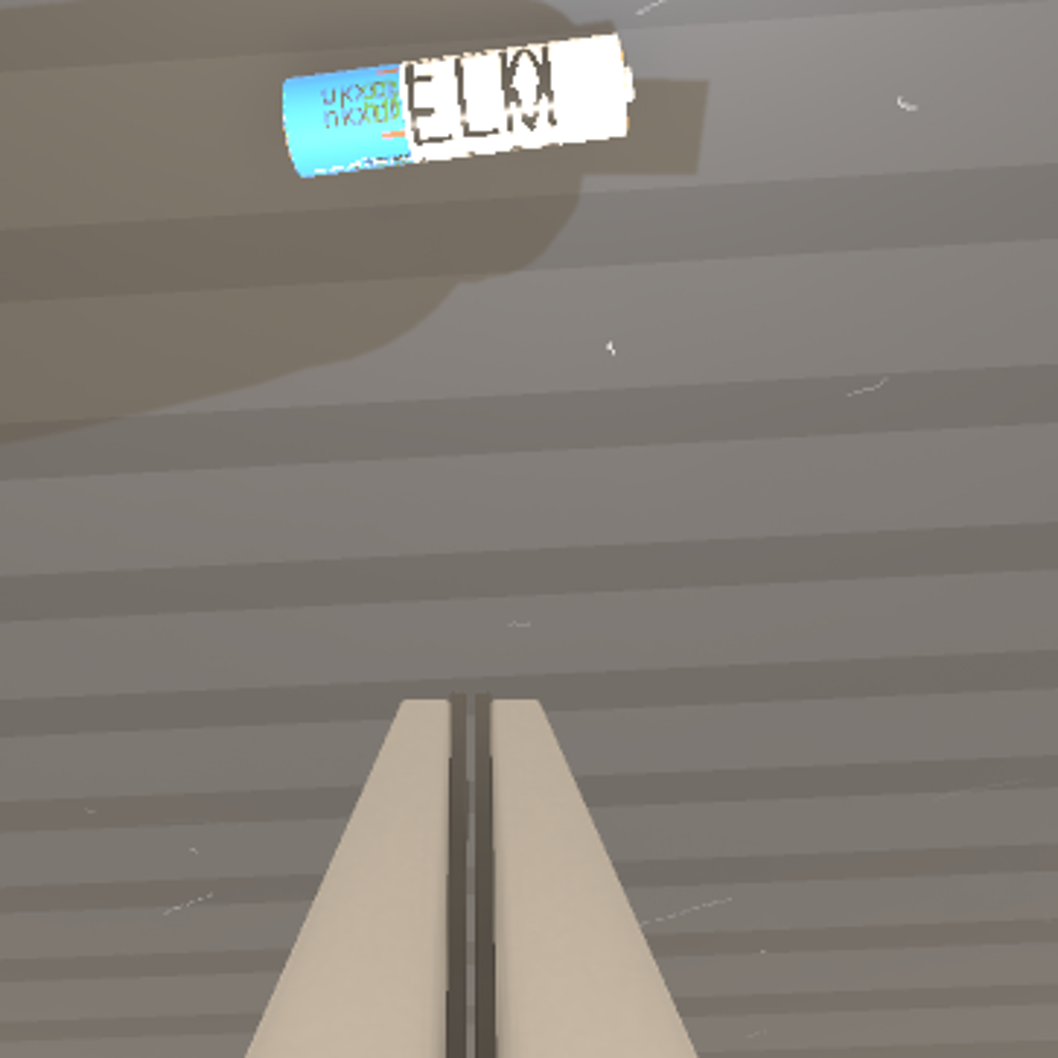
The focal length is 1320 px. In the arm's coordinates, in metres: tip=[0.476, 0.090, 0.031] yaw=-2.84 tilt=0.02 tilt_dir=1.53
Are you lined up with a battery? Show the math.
Battery: pixel (456, 106)
Going straight down, the gripper lands at: (474, 30)
Gap right in the image: about -0.003 m
Gap up in the image: about -0.005 m
Image right, in the arm's axes = (cos(yaw), sin(yaw)) = (cos(-2.84), sin(-2.84)) = (-0.955, -0.297)
Image up, in the arm's axes = (-sin(yaw), cos(yaw)) = (0.297, -0.955)
Move = gap right * image right + gap up * image up = -0.003 * (-0.955, -0.297) + (-0.005) * (0.297, -0.955) = (0.001, 0.006) m
Target = tip + move = (0.476, 0.090) + (0.001, 0.006) = (0.477, 0.096) m
Length of the move = sqrt(0.001^2 + 0.006^2) = 0.006 m
Lined up (within 0.02 m)? 0.006 < 0.02, so yes
